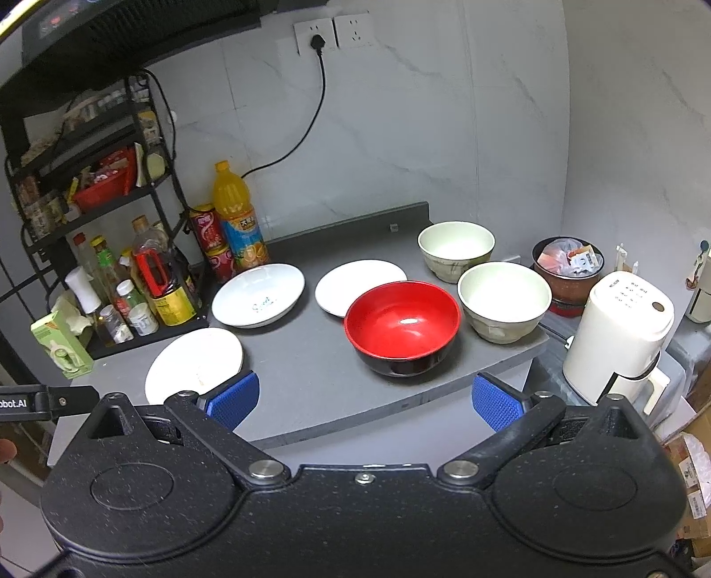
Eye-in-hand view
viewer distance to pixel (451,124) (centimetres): 72
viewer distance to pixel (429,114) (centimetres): 69
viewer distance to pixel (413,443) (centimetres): 52
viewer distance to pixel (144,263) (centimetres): 51
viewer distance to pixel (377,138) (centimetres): 70
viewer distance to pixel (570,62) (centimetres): 67
